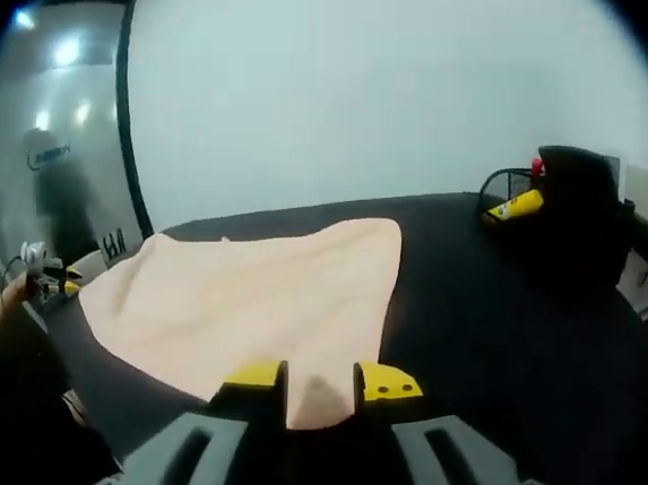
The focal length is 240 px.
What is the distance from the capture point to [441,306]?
18.6 cm

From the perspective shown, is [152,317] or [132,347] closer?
[132,347]

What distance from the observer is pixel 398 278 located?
0.792 feet

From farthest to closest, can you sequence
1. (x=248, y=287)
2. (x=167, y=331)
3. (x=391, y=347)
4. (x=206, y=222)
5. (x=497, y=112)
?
(x=206, y=222) → (x=497, y=112) → (x=248, y=287) → (x=167, y=331) → (x=391, y=347)

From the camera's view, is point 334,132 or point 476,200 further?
point 334,132

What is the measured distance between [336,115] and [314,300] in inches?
20.49

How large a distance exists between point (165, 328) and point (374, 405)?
244 millimetres

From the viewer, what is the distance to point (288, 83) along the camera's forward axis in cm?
56.2

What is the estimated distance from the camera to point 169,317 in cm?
23.2

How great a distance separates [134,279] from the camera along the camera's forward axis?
1.199ft

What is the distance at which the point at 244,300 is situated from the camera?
9.75 inches

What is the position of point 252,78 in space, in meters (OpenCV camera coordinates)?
(-0.216, -0.503, 0.580)

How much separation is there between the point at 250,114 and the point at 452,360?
75.4cm

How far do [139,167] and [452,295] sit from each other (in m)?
1.250

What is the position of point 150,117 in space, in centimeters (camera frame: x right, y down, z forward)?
(-74.2, -55.2, 72.1)

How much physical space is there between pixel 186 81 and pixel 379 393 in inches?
39.96

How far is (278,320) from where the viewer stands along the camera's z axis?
207 mm

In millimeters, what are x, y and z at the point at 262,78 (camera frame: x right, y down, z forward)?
(-181, -492, 574)

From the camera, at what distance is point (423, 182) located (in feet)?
1.866

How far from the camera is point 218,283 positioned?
29.5 cm

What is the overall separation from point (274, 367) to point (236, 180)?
737 mm

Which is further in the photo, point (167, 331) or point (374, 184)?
point (374, 184)

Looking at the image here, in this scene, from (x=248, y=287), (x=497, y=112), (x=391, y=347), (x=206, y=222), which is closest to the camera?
(x=391, y=347)
